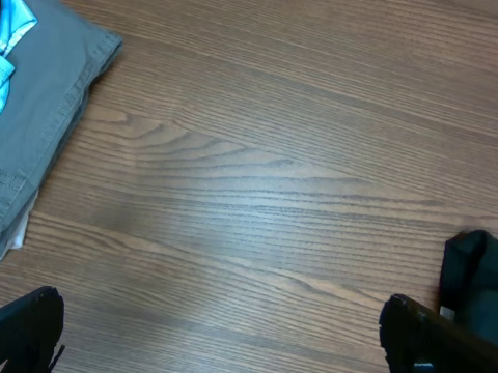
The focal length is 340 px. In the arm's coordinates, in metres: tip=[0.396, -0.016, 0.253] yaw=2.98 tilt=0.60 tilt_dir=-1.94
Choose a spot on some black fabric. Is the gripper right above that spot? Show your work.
Black fabric: at (496, 288)
Spot straight below the gripper: (188, 251)
Offset right in the picture ≈ 0.323 m
Offset up in the picture ≈ -0.038 m
Picture right, in the arm's axes = (cos(yaw), sin(yaw)) = (cos(2.98), sin(2.98)) = (-0.987, 0.161)
Picture up, in the arm's axes = (-sin(yaw), cos(yaw)) = (-0.161, -0.987)
Move = offset right × picture right + offset up × picture up = 0.323 × (-0.987, 0.161) + (-0.038) × (-0.161, -0.987) = (-0.313, 0.090) m
Goal = tip + move = (0.396, -0.016) + (-0.313, 0.090) = (0.083, 0.074) m
Distance to move = √((-0.313)² + 0.090²) = 0.326 m
Lined up (within 0.02 m)? 0.326 ≥ 0.02, so no
